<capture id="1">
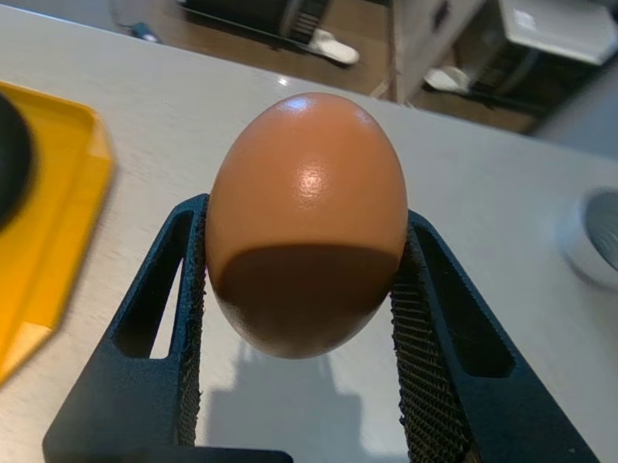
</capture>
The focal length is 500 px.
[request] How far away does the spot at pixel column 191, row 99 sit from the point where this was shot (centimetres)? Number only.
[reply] 54.1
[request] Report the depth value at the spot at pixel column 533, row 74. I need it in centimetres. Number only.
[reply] 187.5
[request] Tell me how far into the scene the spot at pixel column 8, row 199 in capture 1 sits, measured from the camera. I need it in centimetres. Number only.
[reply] 39.1
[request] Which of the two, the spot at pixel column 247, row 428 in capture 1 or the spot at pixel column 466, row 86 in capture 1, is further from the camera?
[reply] spot at pixel column 466, row 86 in capture 1
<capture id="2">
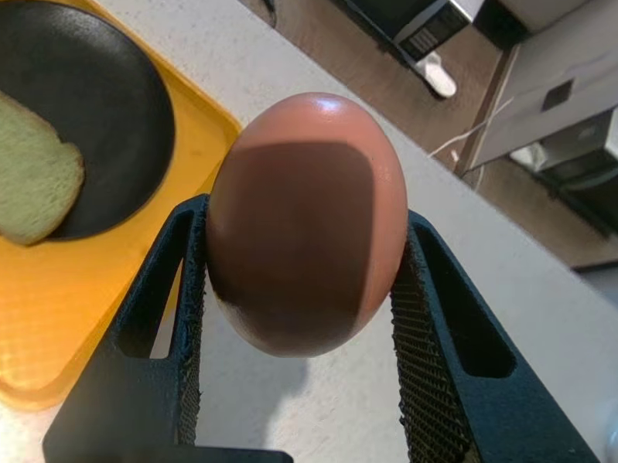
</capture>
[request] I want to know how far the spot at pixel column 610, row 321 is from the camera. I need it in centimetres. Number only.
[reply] 63.0
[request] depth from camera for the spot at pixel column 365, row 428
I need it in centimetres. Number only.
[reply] 46.7
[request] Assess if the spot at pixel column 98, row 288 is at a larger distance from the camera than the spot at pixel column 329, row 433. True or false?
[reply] False
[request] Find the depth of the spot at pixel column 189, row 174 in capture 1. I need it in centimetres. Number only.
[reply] 49.6
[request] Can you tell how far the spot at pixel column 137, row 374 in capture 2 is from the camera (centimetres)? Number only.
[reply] 7.3
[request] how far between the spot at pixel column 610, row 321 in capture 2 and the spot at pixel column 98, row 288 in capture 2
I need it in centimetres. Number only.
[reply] 58.0
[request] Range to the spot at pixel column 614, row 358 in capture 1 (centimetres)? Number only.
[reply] 54.5
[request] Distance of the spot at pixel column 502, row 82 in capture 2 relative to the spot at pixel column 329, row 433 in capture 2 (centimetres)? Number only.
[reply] 176.6
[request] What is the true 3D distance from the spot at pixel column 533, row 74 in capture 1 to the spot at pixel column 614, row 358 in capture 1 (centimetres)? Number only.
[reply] 157.0
